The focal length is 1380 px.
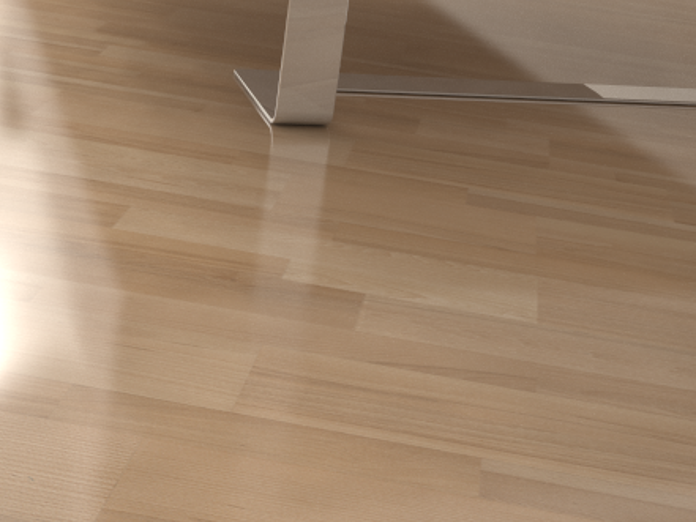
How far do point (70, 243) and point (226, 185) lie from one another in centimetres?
20

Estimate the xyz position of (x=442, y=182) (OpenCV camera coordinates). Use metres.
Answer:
(0.09, -0.08, 1.32)

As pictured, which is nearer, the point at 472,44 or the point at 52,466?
the point at 52,466

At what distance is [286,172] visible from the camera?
1289 mm

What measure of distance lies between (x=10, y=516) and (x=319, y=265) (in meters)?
0.40

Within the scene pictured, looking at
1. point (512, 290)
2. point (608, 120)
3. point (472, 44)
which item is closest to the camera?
point (512, 290)

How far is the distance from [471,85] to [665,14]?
0.73 m

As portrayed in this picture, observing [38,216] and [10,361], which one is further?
[38,216]

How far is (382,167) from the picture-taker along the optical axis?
1.34 m

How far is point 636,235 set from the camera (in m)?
1.25

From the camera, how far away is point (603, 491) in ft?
2.77

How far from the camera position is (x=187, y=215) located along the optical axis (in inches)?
45.7

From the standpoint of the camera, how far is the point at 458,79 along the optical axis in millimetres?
1661

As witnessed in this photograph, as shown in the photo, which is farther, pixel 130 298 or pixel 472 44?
pixel 472 44

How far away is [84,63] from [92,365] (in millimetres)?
702

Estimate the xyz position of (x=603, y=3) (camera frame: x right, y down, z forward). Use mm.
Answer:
(426, -426, 2259)

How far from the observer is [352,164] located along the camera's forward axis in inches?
52.5

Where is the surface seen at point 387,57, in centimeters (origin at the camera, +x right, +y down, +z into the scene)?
(5, -26, 174)

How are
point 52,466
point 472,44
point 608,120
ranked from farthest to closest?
point 472,44
point 608,120
point 52,466

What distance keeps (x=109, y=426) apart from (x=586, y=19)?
145 centimetres

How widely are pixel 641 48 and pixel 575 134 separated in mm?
518

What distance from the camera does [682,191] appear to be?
1388 mm

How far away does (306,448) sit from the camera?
0.85m
